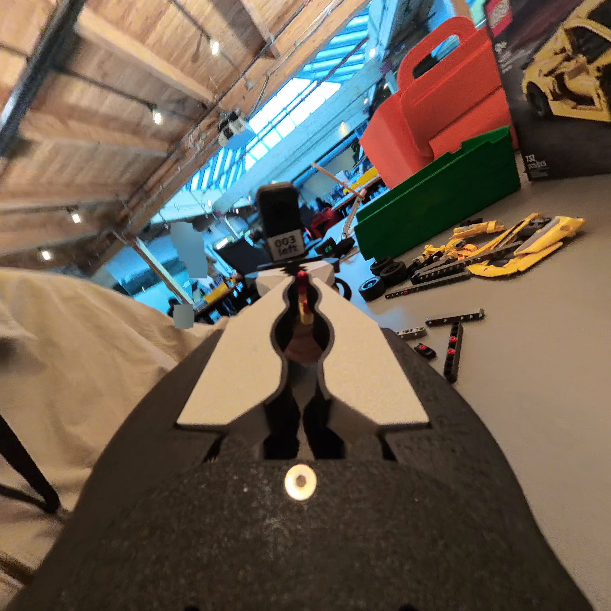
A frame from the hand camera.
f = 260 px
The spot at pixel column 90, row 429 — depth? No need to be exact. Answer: The camera is 29 centimetres from the spot at pixel column 90, row 429.
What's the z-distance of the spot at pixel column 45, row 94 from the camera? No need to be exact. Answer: The spot at pixel column 45, row 94 sits about 274 centimetres away.
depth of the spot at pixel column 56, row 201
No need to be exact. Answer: Roughly 371 centimetres from the viewpoint.
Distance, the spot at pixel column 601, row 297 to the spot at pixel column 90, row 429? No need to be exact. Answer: About 49 centimetres apart.
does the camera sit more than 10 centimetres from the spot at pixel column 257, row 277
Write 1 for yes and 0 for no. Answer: 1
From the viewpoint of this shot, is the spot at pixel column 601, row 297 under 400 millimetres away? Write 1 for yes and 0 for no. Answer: 1
